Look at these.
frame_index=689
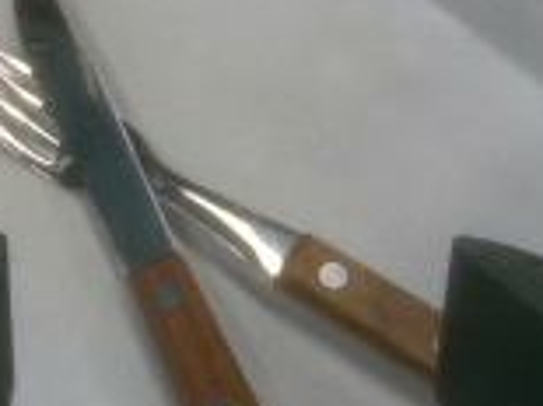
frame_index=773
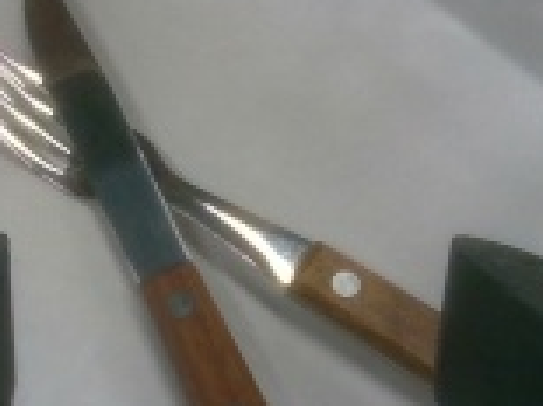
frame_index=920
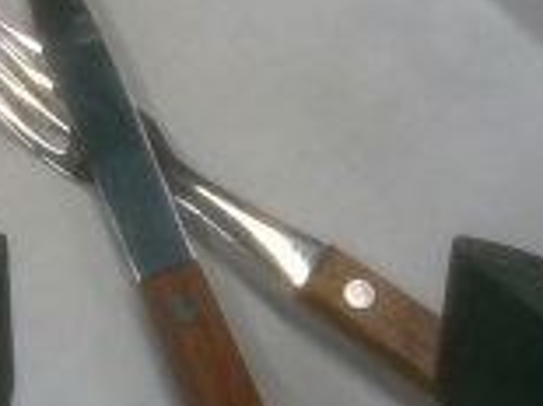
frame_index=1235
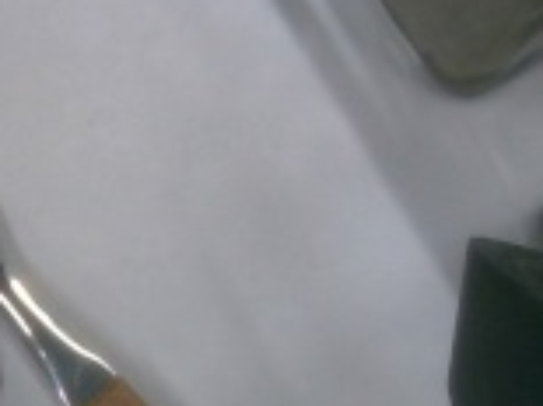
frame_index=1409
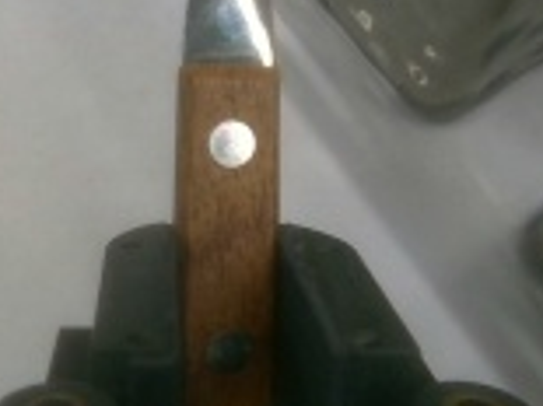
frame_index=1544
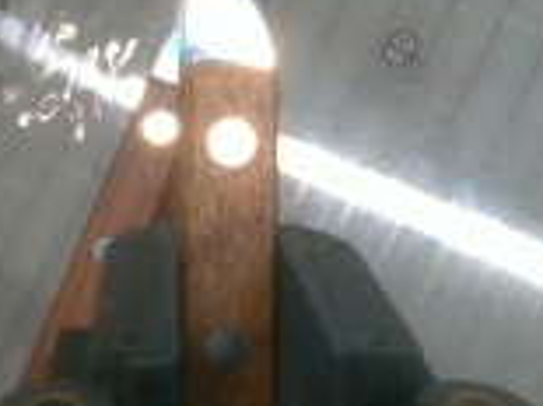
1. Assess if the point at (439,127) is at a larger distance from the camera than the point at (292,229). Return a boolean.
true
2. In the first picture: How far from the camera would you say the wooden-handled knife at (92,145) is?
approximately 18.2 cm
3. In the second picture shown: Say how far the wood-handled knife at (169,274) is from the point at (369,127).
approximately 6.7 cm
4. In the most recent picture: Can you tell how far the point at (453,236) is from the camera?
approximately 16.0 cm
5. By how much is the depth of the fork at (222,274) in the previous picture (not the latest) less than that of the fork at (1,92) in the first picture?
11.2 cm
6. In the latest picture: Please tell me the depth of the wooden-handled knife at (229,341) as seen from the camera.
approximately 8.6 cm
